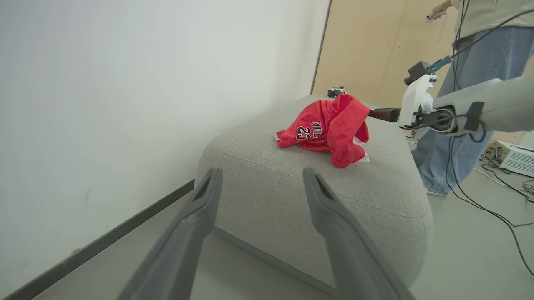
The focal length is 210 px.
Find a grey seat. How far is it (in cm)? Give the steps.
Location: (292, 183)
Edge pixels: (207, 146), (432, 231)
Apparent size = √((432 − 207)² + (231 − 146)²) = 241 px
True size ≈ 52.8 cm
Distance = focal length × true size ÷ apparent size = 210 × 52.8 ÷ 241 = 46.0 cm
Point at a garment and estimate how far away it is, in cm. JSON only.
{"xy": [329, 128], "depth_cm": 42.3}
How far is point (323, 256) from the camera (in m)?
0.431
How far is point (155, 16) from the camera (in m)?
0.530
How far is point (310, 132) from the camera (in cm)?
47.7
